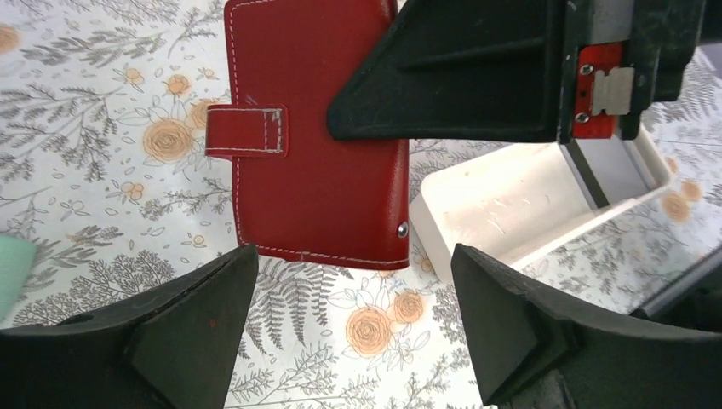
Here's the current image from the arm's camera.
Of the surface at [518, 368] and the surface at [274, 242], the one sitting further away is the surface at [274, 242].
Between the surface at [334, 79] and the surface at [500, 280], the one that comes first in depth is the surface at [500, 280].
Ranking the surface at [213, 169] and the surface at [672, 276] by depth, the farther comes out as the surface at [672, 276].
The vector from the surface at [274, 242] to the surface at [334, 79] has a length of 2.7 inches.
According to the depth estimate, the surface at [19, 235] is 10.6 inches from the camera.
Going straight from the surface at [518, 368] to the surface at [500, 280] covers 0.9 inches.
